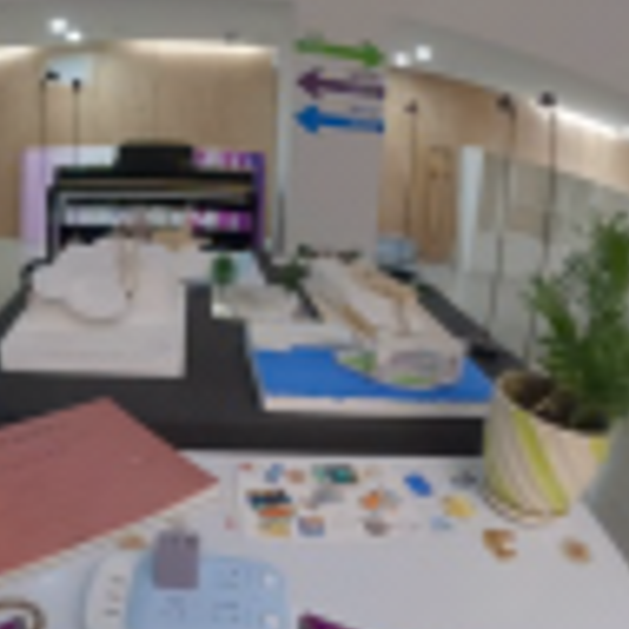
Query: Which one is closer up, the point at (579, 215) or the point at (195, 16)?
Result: the point at (195, 16)
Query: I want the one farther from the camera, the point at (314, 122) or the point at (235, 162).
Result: the point at (235, 162)
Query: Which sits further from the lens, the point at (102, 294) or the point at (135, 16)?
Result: the point at (135, 16)
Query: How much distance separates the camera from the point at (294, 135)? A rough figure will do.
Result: approx. 362 cm
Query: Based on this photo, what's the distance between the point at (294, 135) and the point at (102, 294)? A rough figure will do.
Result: approx. 282 cm
